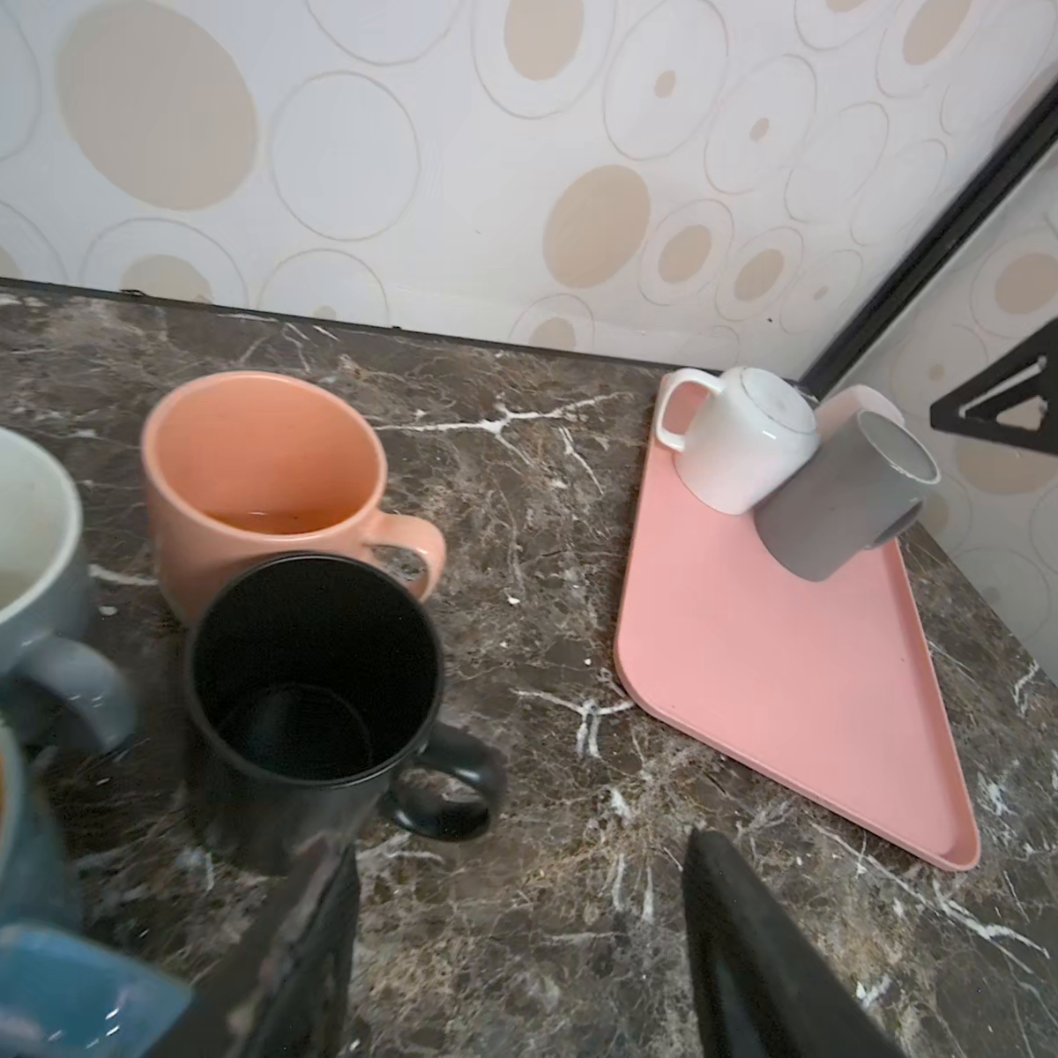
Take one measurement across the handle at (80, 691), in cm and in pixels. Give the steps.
Actual span: about 3.6 cm
Edges: (45, 636), (116, 747)
Span in the image = sqrt((116 - 45)^2 + (747 - 636)^2) = 132 px
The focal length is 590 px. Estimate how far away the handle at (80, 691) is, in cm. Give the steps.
Distance from the camera = focal length * actual span / span in the image = 590 * 3.6 / 132 = 16.1 cm
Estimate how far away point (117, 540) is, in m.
0.29
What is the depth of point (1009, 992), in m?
0.34
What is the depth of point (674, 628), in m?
0.40
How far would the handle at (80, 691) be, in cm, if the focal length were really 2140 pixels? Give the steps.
Distance from the camera = focal length * actual span / span in the image = 2140 * 3.6 / 132 = 58.4 cm
